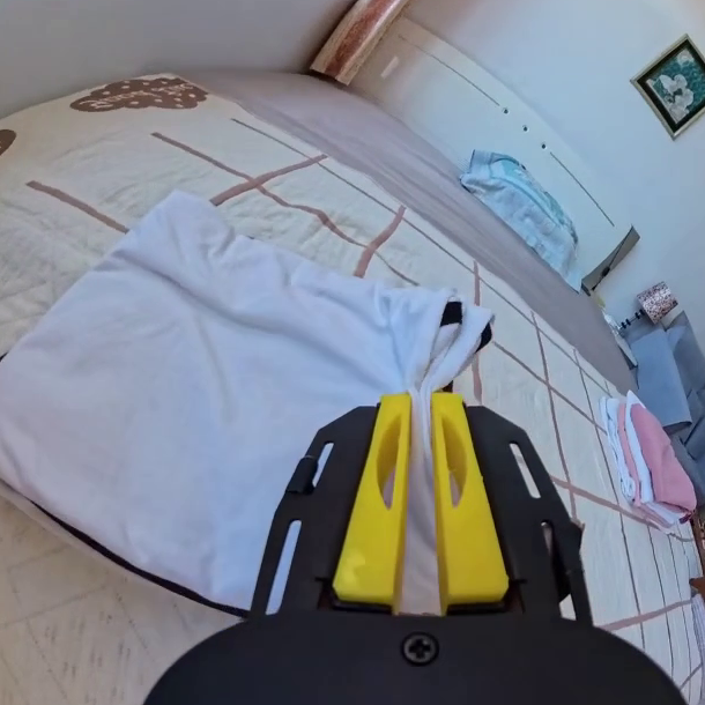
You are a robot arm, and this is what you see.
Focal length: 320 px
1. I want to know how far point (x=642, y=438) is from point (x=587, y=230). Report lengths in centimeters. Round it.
Close to 194 cm.
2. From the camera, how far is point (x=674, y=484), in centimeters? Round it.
I'd estimate 46 cm.
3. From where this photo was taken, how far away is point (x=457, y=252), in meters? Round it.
Close to 0.71 m.
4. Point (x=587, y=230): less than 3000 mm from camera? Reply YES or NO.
YES
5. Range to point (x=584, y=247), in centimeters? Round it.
About 188 cm.
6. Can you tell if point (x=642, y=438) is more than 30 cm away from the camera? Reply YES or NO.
YES
